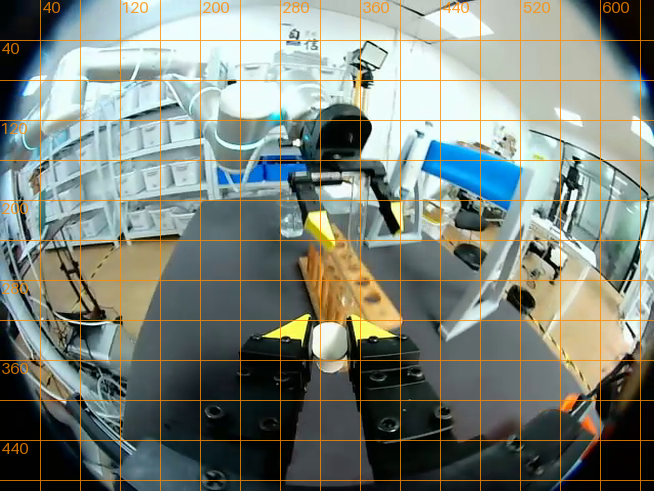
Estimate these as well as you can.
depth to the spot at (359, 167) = 272 mm
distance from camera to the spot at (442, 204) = 2696 mm
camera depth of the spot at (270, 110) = 307 mm
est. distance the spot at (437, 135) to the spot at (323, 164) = 3215 mm
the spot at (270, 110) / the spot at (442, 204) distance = 2920 mm
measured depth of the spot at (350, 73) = 1524 mm
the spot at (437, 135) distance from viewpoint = 2661 mm
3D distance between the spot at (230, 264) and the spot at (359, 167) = 316 mm
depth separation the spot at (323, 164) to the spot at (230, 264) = 135 mm
